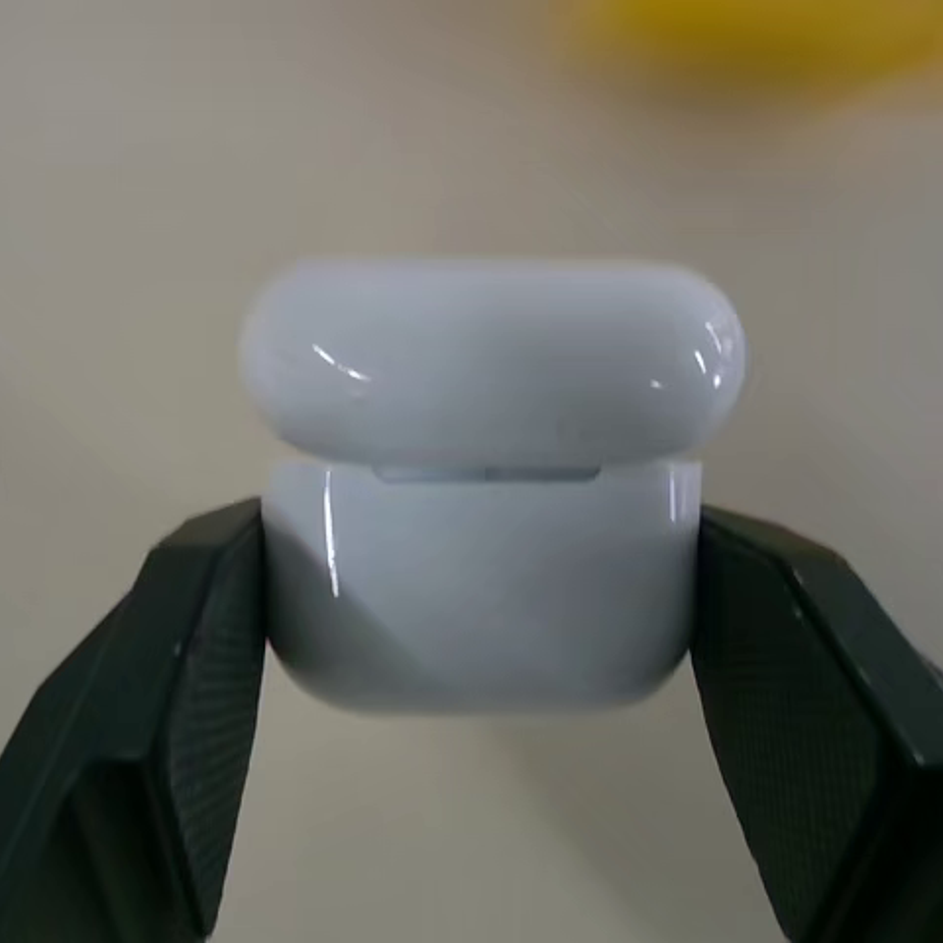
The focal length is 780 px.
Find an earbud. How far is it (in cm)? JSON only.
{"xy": [486, 549], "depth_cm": 8.3}
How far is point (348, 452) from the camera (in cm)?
8.1
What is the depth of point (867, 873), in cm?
6.2
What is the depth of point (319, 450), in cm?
8.1
